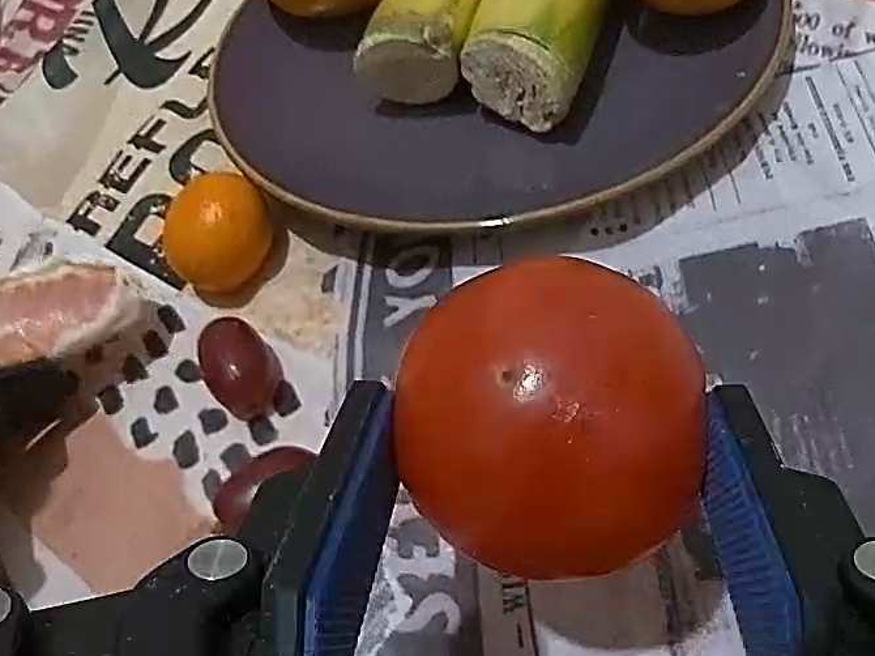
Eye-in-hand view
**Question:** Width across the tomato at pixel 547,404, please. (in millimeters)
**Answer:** 44

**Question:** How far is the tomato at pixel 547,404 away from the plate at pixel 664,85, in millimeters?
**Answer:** 157

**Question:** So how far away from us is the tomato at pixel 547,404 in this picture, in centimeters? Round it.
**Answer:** 10

